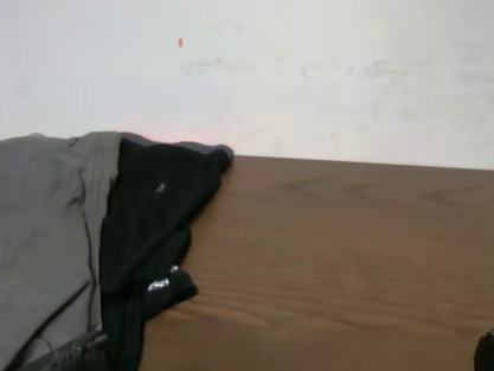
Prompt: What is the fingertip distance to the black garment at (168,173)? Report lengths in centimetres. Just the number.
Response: 44.0

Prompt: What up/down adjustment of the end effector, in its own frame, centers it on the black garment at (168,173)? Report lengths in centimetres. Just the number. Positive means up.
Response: -9.8

